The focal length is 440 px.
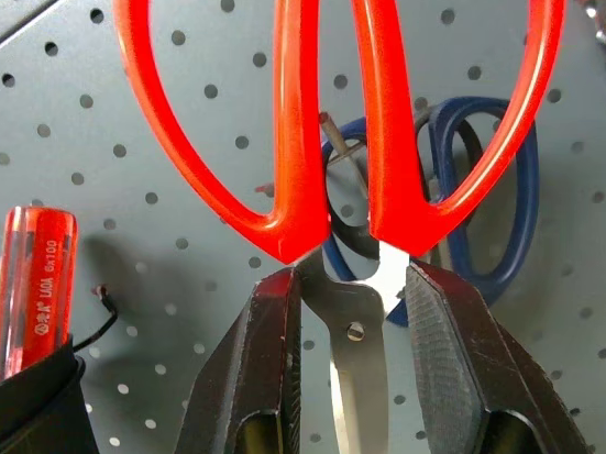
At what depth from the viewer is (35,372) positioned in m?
0.15

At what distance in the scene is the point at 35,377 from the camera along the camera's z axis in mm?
152

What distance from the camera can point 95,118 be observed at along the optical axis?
0.20m

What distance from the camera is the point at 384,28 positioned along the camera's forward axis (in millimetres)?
89

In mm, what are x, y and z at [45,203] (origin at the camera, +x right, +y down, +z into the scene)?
(-125, -11, 212)

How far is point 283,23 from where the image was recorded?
90 mm

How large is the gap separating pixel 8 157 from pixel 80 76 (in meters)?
0.06

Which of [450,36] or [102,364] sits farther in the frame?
[102,364]

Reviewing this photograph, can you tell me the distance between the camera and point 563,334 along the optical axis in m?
0.21

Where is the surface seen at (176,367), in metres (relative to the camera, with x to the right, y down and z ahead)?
(-0.067, 0.074, 0.228)

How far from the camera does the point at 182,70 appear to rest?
0.19m

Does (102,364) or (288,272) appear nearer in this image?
(288,272)

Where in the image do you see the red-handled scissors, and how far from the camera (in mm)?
(293, 107), 93 mm

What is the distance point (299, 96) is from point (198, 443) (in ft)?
0.22

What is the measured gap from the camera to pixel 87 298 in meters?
0.22

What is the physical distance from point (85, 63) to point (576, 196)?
0.749 feet

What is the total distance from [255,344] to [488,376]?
0.04m

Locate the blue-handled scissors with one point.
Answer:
[516, 195]

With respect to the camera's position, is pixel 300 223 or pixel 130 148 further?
pixel 130 148
